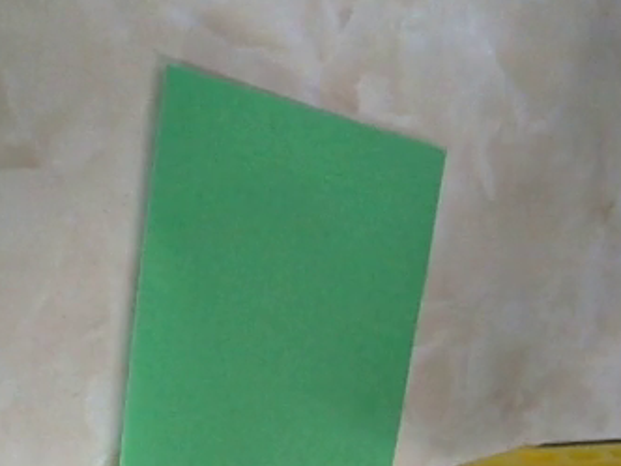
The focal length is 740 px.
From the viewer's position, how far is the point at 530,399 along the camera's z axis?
0.274 m

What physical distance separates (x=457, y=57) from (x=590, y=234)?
0.359 ft

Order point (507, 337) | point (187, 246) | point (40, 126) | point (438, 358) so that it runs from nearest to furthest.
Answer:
point (40, 126) < point (187, 246) < point (438, 358) < point (507, 337)

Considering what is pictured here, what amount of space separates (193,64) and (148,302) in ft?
0.168

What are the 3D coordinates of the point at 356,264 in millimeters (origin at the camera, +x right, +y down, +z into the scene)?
(12, 9, 200)

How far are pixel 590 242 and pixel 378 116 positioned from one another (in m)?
0.133

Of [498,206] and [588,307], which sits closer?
[498,206]

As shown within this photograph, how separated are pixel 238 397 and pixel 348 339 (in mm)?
39

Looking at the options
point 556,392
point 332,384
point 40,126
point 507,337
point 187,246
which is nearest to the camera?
point 40,126

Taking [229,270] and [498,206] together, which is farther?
[498,206]

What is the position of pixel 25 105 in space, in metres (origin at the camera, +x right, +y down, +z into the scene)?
(-0.052, -0.023, 0.135)

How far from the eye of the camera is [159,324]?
159mm

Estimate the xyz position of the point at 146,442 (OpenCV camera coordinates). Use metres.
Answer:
(-0.037, 0.047, 0.159)

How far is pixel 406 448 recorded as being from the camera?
0.225m

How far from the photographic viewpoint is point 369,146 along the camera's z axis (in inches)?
7.82

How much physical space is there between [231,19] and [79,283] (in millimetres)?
66

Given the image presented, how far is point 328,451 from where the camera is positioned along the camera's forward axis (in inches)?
7.89

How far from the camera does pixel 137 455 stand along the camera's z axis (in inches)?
6.22

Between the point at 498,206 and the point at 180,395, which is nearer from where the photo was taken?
the point at 180,395

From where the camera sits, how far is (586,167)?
11.06 inches

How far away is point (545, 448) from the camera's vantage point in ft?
0.667

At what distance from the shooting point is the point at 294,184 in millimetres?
182
